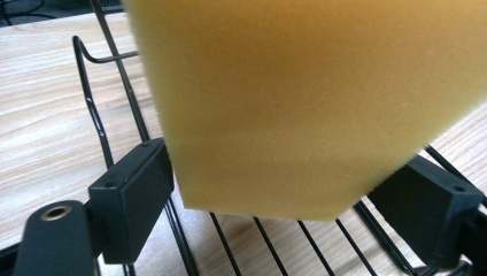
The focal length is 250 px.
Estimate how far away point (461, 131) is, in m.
0.20
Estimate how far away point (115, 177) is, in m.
0.07
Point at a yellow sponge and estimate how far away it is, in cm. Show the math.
Pixel: (299, 98)
Endpoints: (157, 110), (469, 110)
Apparent span = 469 - 157 = 312 px
Real span ~ 5.6 cm
Depth = focal length * real span / apparent span = 250 * 5.6 / 312 = 4.5 cm
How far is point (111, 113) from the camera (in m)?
0.18
